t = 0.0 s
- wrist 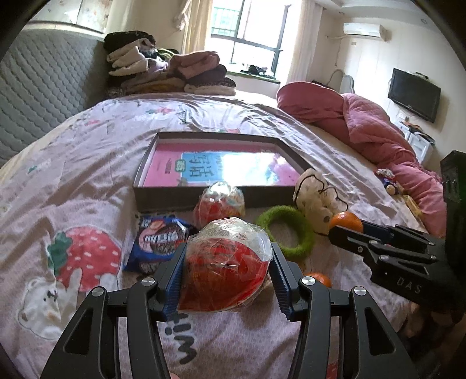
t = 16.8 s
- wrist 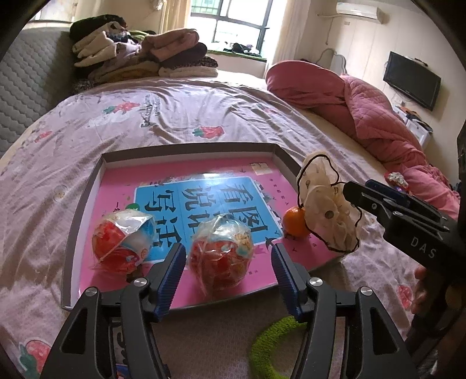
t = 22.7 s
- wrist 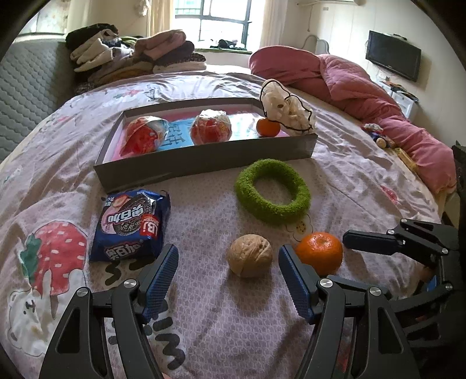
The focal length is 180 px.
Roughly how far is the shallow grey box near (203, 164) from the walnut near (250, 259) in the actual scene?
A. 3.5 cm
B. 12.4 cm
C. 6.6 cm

B. 12.4 cm

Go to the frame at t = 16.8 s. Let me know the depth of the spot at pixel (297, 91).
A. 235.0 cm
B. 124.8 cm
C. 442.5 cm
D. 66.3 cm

D. 66.3 cm

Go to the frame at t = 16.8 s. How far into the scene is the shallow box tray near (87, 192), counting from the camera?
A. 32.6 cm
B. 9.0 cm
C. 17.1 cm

C. 17.1 cm

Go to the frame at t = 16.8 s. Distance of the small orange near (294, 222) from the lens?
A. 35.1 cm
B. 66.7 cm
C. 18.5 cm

C. 18.5 cm

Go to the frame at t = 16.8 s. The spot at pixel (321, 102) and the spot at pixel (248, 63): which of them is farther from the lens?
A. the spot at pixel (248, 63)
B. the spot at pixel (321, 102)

A. the spot at pixel (248, 63)

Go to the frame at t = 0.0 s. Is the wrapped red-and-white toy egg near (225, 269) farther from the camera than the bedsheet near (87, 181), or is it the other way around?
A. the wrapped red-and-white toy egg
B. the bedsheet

B. the bedsheet

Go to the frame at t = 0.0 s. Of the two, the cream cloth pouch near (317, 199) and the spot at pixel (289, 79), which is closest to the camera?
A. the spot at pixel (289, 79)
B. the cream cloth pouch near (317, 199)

B. the cream cloth pouch near (317, 199)

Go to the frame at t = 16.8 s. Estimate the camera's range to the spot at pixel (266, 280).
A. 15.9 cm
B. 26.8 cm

A. 15.9 cm

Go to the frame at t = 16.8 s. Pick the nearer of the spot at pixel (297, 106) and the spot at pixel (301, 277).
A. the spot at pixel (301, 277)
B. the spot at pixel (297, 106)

A. the spot at pixel (301, 277)

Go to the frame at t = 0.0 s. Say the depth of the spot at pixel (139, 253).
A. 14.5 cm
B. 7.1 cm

A. 14.5 cm

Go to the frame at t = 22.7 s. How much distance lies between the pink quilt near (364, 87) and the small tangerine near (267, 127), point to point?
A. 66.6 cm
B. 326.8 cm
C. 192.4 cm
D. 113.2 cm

A. 66.6 cm

